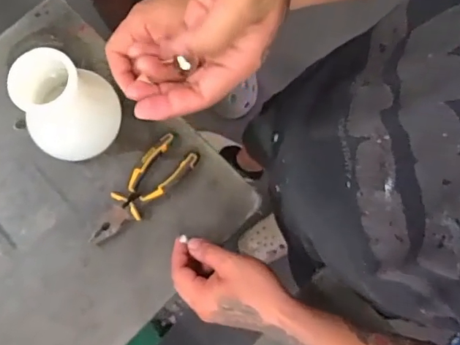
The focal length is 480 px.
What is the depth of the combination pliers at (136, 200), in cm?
58.1
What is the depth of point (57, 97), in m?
0.49
